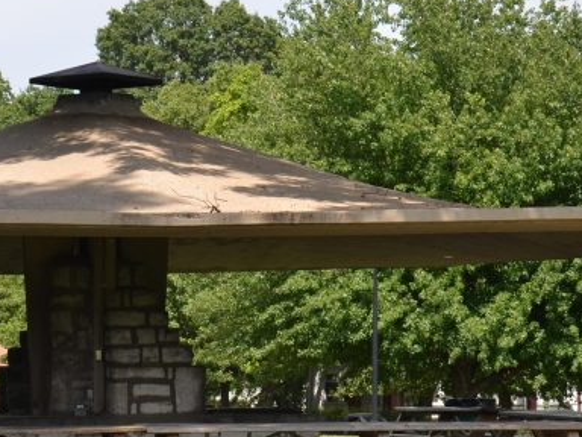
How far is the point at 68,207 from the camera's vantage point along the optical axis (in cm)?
1181

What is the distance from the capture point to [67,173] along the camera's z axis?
13189mm

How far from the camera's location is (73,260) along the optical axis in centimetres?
1472

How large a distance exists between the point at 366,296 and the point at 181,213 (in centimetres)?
1331

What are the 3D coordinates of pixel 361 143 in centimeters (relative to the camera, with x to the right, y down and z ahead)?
(113, -121, 2599)

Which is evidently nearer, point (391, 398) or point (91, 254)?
point (91, 254)

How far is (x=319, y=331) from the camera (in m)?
25.0

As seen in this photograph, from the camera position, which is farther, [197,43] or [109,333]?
[197,43]

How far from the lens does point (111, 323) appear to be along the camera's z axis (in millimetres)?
14576

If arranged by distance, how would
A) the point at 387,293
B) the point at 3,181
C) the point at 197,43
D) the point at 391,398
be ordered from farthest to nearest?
the point at 197,43 → the point at 391,398 → the point at 387,293 → the point at 3,181

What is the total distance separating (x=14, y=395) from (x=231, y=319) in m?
15.5

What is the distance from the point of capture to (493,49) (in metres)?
27.2

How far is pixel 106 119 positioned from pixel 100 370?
2546 mm

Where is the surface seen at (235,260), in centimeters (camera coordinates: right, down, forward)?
(-67, 50, 1923)

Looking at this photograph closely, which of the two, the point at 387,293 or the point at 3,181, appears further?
the point at 387,293

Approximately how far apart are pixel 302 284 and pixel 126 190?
507 inches

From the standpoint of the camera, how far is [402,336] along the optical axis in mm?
24423

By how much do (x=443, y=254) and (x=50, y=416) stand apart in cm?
446

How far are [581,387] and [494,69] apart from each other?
17.9ft

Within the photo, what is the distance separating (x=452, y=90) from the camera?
27.3 metres

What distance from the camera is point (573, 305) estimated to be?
24534mm

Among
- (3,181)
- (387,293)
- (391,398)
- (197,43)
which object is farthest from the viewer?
(197,43)

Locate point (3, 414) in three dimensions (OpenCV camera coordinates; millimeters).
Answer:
(-2711, 1855, 14841)
